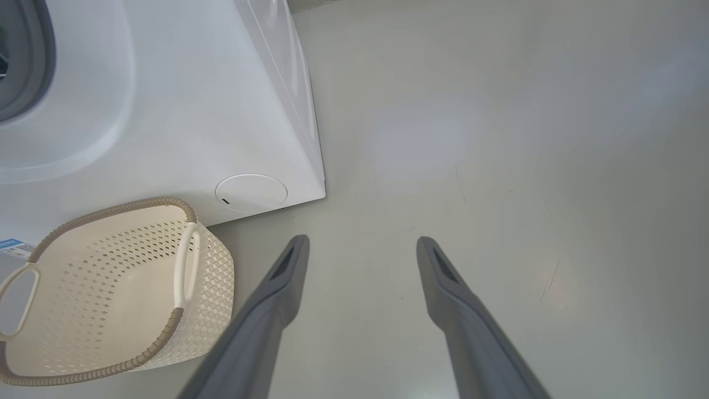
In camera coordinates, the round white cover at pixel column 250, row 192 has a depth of 39 centimeters.
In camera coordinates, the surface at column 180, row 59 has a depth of 22 centimeters.
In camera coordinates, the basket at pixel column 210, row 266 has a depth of 33 centimeters.
